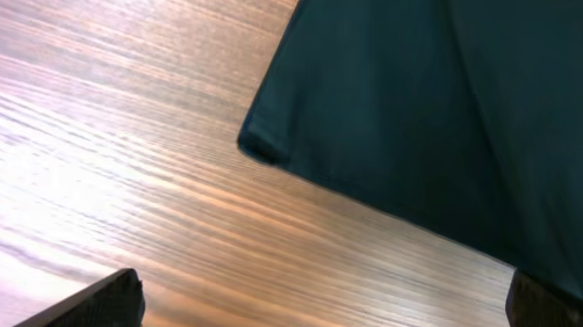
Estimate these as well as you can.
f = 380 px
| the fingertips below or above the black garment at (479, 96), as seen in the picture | below |
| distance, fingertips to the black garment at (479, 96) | 21.8 centimetres |
